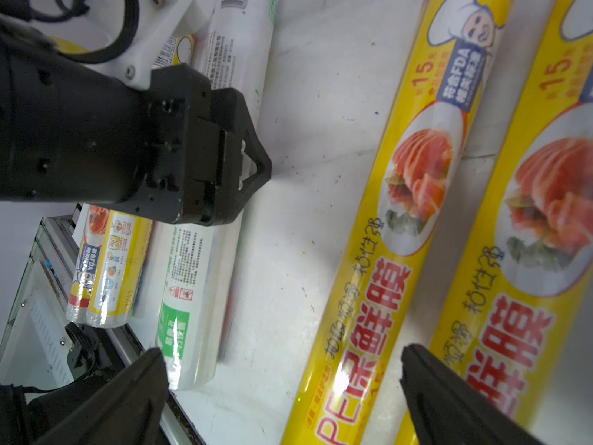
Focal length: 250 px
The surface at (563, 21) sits 10.7 cm from the camera.
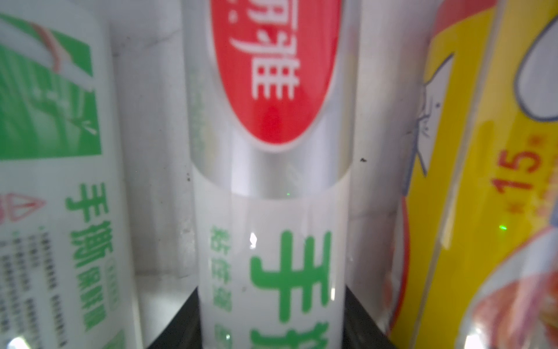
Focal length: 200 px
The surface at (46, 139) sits 5.5 cm from the camera.
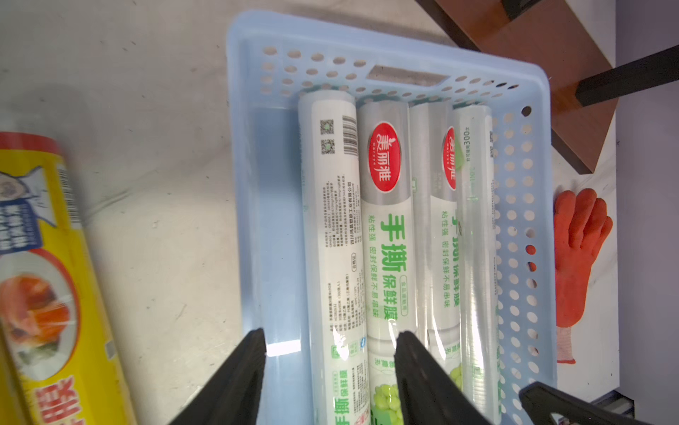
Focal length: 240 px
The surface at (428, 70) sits 17.2 cm from the camera.
